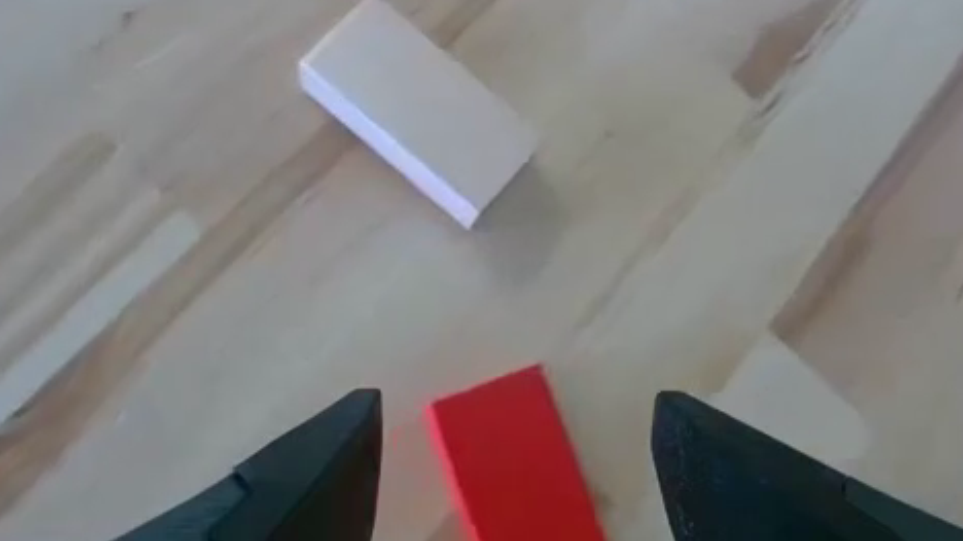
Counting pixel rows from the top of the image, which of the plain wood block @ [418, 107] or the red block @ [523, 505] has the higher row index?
The red block.

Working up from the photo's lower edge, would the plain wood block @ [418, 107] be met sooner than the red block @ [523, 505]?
No.

